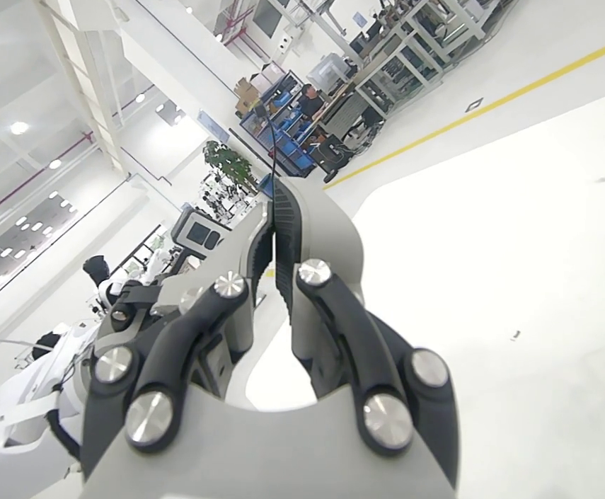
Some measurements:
**Question:** How much distance separates the camera from pixel [105, 153]? Tell me briefly.
**Answer:** About 6.28 metres.

**Question:** What's the depth of pixel [47, 198] in this frame? Tell me briefly.
**Answer:** Close to 5.92 metres.

**Question:** which of pixel [544, 39] and pixel [433, 93] does the camera see from farther away
Tell me briefly.
**Answer:** Pixel [433, 93] is the farther one.

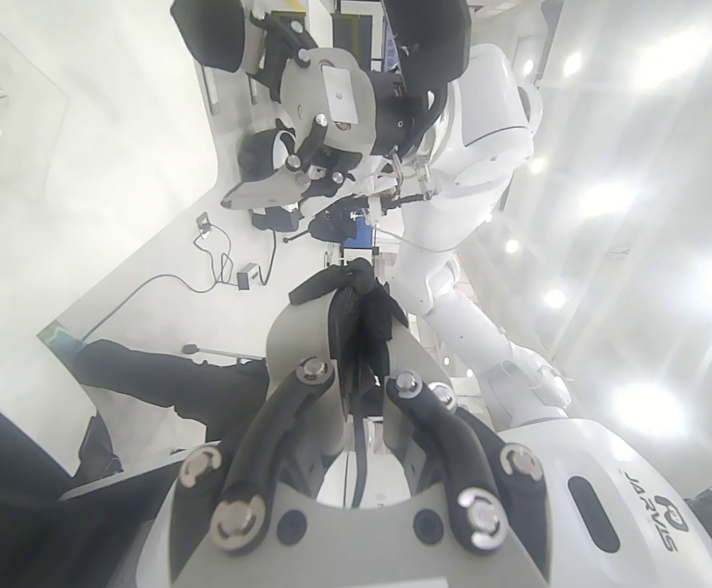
**Question:** How much distance separates the camera from pixel [65, 320]? Tell me briefly.
**Answer:** About 1.03 metres.

**Question:** What's the depth of pixel [4, 544] in this frame? Tell me briefly.
**Answer:** Close to 0.48 metres.

**Question:** which of pixel [560, 253] and pixel [54, 582] does the camera see from farther away
Tell me briefly.
**Answer:** Pixel [560, 253] is the farther one.

